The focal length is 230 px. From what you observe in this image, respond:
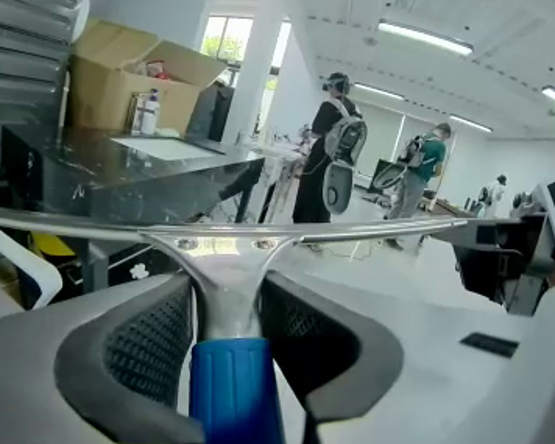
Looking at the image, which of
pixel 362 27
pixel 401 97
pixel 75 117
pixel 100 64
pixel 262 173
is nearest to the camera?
pixel 100 64

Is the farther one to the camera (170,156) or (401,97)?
(401,97)

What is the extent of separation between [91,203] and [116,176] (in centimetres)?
8.2

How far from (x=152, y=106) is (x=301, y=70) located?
12.659 feet

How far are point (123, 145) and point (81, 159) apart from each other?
9.14 inches

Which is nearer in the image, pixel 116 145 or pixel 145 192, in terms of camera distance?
pixel 145 192

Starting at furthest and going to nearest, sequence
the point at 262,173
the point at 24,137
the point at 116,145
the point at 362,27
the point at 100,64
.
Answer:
the point at 362,27 > the point at 262,173 > the point at 100,64 > the point at 116,145 > the point at 24,137

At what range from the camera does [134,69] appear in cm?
81.6

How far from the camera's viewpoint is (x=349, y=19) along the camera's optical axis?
2.741m

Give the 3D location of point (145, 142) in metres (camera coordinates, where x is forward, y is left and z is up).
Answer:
(0.760, 0.495, 0.288)

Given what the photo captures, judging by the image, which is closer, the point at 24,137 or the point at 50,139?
the point at 24,137

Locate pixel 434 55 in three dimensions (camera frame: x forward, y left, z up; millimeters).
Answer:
(3116, -2814, 2561)

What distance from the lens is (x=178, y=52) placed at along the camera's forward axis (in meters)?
1.220

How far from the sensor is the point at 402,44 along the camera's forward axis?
3.066 metres

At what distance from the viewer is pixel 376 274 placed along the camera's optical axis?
2.443 metres

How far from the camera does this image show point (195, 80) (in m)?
1.166

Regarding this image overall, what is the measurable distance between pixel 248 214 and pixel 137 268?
3.604ft

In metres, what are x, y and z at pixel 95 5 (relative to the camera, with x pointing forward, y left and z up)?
(1.224, 1.732, 2.085)

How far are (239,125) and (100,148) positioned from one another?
188.7 centimetres

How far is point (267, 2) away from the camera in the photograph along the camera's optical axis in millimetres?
1762

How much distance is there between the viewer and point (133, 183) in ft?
1.263

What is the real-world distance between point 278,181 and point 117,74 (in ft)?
5.365

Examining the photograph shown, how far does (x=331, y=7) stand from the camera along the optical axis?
8.252 feet
